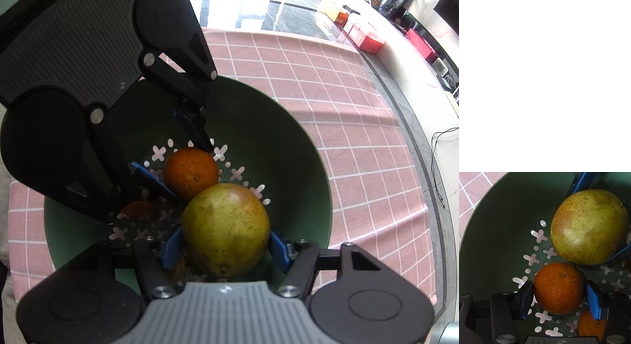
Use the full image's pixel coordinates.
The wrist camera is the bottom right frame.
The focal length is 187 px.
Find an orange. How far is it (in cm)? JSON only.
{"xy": [559, 287], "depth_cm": 14.2}
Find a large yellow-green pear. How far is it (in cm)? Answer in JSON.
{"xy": [588, 226], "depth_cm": 13.1}
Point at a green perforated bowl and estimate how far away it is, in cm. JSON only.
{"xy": [500, 234], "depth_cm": 16.5}
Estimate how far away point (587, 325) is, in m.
0.144
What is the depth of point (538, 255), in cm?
20.1
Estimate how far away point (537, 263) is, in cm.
19.9
